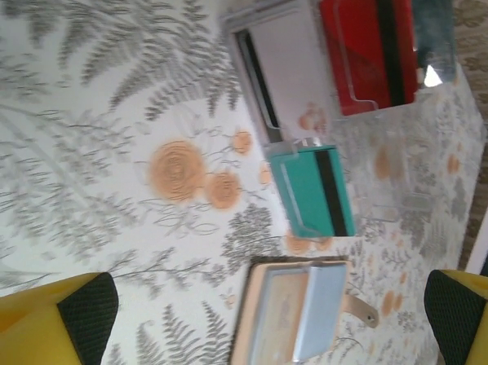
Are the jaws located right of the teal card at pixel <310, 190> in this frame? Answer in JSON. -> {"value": false}
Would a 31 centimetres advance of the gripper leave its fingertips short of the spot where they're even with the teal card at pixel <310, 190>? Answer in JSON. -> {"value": false}
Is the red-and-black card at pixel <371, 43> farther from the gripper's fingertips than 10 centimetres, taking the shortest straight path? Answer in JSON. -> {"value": true}
